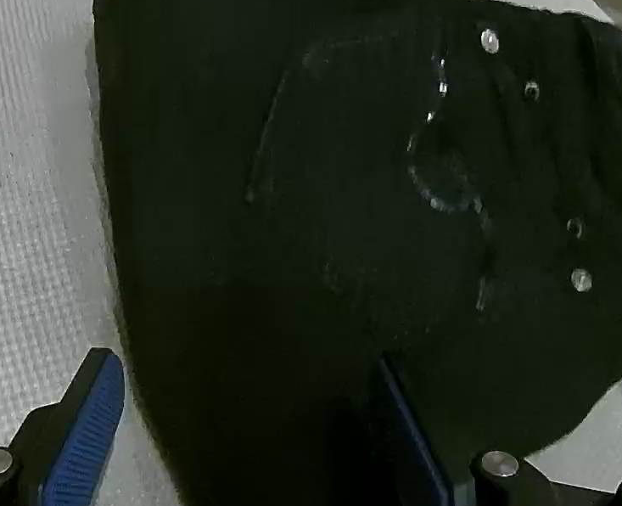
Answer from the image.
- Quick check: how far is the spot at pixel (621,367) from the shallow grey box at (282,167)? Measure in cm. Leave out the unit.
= not in this picture
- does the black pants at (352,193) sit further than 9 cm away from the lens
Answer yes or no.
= yes
